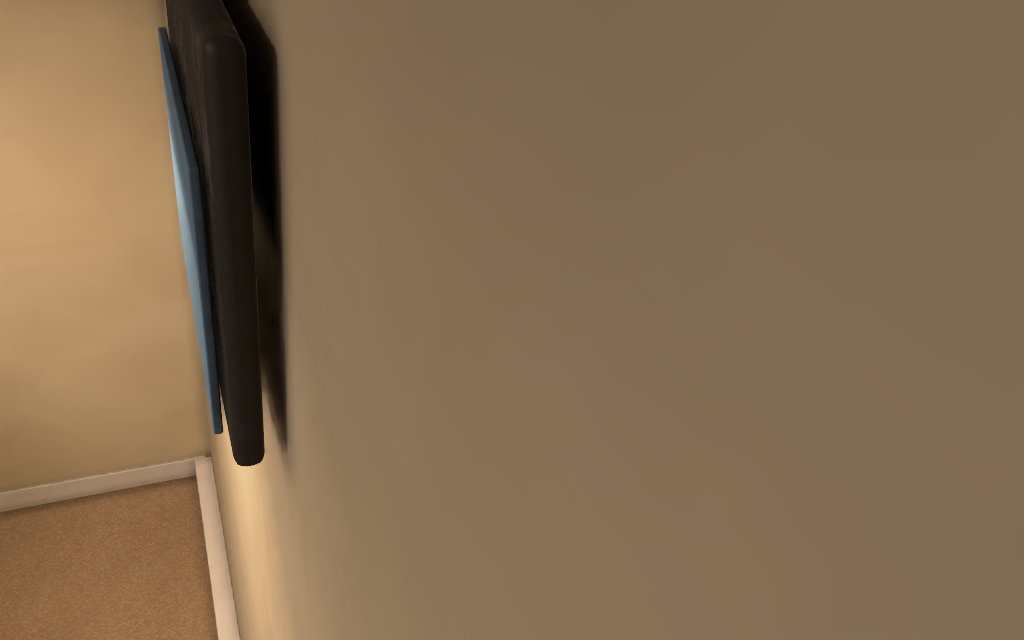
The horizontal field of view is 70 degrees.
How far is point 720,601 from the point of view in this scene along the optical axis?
0.392ft

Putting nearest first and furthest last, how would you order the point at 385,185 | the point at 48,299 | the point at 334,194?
the point at 385,185, the point at 334,194, the point at 48,299

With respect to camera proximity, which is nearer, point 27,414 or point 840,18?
point 840,18

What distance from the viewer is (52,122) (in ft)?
6.211

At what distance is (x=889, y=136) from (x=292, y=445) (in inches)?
22.11

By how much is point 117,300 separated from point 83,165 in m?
0.442

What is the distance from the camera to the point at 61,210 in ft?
6.639

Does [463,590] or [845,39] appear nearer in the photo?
[845,39]

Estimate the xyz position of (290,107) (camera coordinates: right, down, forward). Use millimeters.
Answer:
(-127, -122, 421)

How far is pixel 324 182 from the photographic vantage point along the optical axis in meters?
0.360

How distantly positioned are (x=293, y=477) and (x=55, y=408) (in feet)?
7.156

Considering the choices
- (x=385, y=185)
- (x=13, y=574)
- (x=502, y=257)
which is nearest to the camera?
(x=502, y=257)

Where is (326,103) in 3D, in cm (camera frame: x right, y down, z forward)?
(-8.5, -9.9, 33.6)

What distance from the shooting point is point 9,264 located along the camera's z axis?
2.048 meters

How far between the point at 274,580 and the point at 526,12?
0.870 metres

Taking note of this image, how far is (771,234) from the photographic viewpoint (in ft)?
0.330

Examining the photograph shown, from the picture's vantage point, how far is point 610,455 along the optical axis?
0.146 metres

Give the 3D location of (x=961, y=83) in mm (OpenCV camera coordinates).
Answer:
(46, -24, 75)

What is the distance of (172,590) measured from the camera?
234.6cm

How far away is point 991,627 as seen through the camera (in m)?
0.079

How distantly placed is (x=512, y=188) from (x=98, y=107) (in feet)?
6.955

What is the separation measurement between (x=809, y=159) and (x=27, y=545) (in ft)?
9.581
